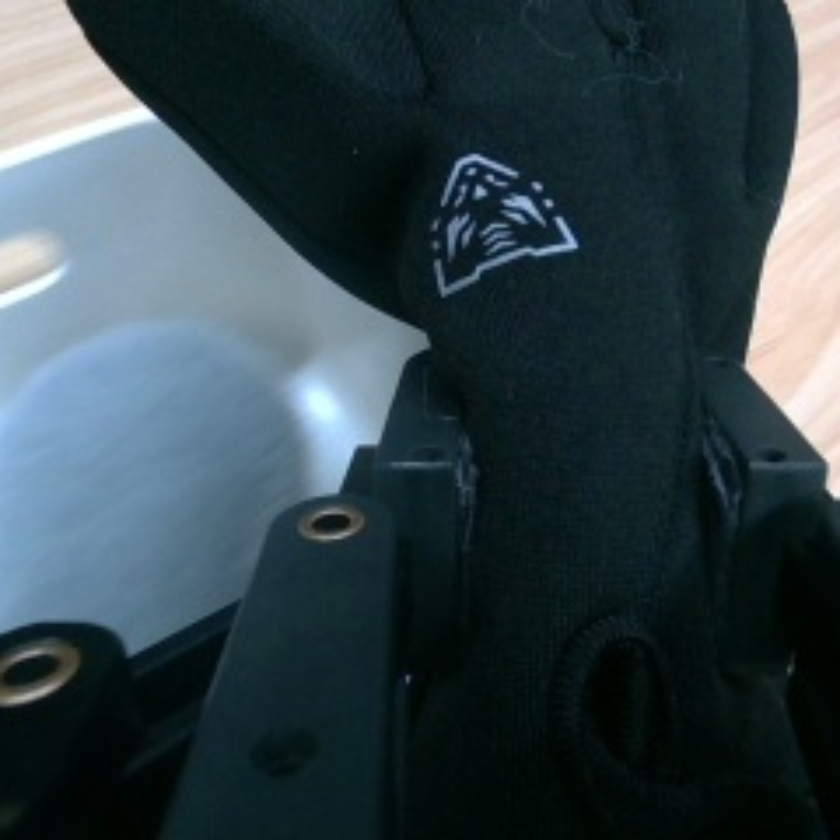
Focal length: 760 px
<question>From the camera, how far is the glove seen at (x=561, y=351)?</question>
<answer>Roughly 8.9 centimetres.</answer>
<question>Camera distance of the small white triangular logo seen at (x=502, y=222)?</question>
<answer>The camera is 9.4 centimetres from the small white triangular logo seen at (x=502, y=222).</answer>
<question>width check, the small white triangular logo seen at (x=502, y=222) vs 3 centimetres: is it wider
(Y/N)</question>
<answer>N.</answer>
